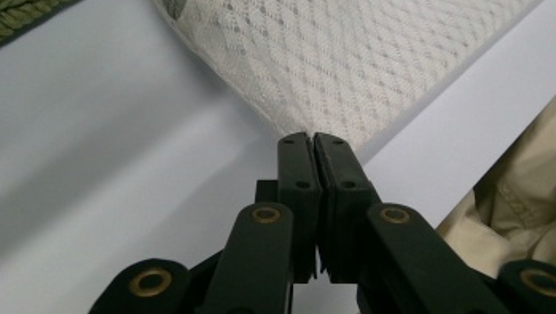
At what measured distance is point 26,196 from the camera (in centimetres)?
11.4

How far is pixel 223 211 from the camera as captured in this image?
4.76 inches

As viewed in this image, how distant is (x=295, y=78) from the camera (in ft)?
0.373

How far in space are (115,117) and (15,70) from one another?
3.7 cm

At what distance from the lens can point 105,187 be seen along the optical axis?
117mm

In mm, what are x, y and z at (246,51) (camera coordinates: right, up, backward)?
(-10, 35, -115)

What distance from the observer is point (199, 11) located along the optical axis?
117 millimetres

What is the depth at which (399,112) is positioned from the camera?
0.133 m

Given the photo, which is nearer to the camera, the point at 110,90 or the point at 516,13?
the point at 110,90

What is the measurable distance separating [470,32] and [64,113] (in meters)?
0.165

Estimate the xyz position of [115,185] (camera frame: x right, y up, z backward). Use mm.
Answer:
(-55, -10, -118)

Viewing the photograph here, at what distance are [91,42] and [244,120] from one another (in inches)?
2.43

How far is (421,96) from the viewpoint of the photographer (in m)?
0.140

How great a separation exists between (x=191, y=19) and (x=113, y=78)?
0.116ft

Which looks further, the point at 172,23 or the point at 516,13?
the point at 516,13

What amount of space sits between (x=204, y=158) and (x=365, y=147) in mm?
61

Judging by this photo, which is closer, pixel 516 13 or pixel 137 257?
pixel 137 257

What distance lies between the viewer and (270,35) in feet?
0.368

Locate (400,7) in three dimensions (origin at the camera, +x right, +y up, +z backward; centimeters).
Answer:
(5.0, 6.0, -13.9)

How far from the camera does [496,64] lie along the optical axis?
5.87 inches
